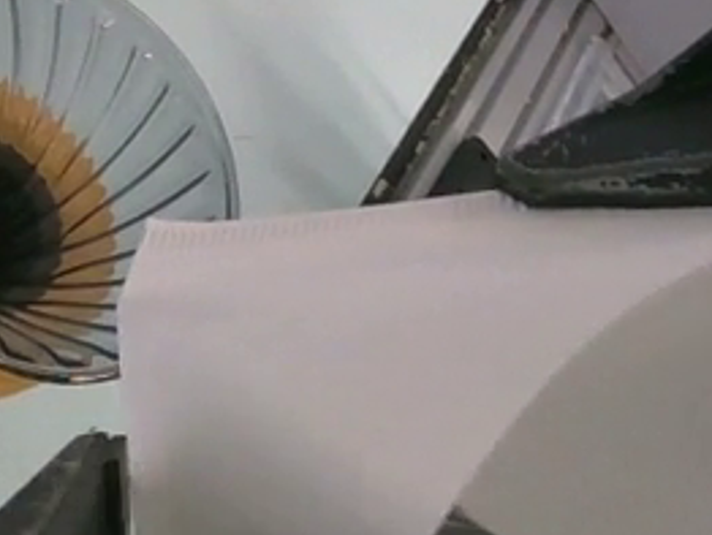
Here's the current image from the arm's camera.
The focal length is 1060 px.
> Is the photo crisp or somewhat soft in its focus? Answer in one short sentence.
The photo is somewhat soft and blurry.
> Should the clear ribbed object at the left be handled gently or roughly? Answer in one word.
Gently
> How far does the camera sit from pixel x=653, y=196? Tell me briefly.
Around 17.2 centimeters.
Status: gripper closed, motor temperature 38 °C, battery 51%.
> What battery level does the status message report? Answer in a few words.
51%
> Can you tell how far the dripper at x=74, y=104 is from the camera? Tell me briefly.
Estimated at 30.1 centimeters.
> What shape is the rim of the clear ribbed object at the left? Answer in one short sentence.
Its rim is round.
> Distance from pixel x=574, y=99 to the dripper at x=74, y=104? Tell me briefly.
About 56.0 centimeters, straight-line.
